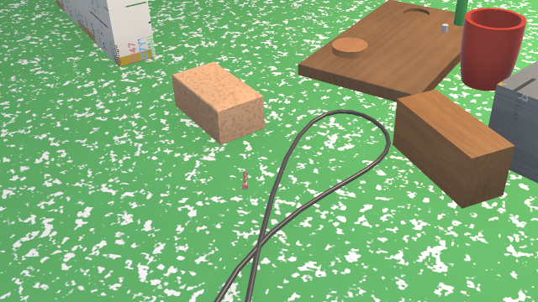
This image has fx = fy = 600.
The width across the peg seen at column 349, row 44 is 3.3 cm.
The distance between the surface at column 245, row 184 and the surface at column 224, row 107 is 6.9 cm.
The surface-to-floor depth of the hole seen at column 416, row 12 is 0.3 cm.
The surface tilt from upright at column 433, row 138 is 0 degrees.
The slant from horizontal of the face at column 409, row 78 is 0 degrees.
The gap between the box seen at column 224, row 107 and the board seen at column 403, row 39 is 7.7 cm.
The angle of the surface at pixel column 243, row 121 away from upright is 0 degrees.
